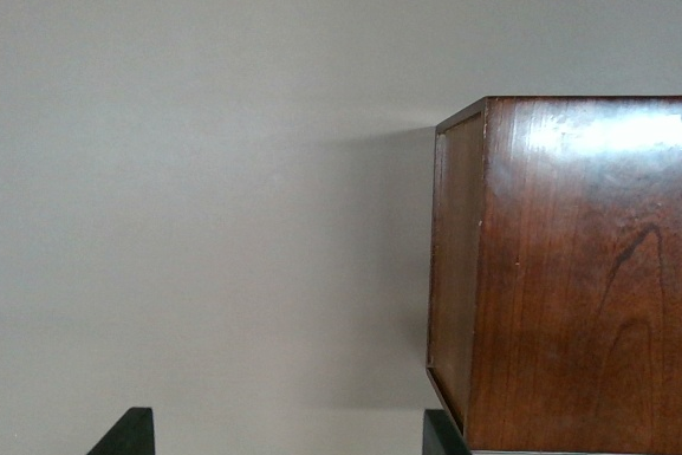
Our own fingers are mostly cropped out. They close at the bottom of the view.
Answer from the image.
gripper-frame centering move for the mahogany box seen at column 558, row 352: 24.2 cm right, 5.1 cm down.
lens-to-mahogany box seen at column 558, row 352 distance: 43.8 cm.
